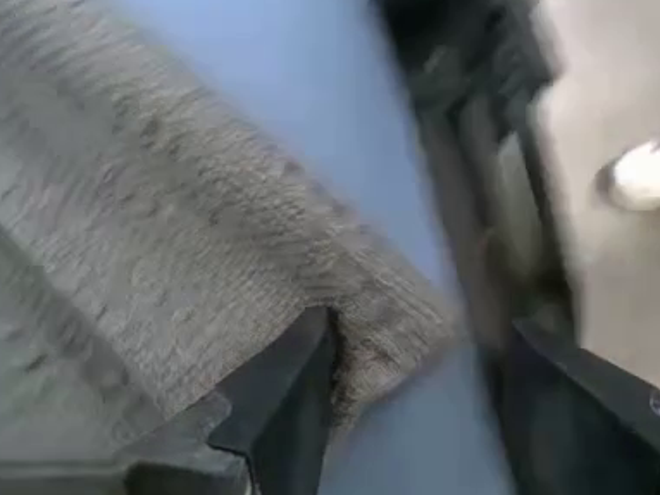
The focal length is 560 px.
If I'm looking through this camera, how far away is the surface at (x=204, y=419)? 2.7 inches
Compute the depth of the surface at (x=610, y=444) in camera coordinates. 2.6 inches
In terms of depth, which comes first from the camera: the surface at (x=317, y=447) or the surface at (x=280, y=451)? the surface at (x=280, y=451)
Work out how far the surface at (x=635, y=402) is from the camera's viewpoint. 2.7 inches
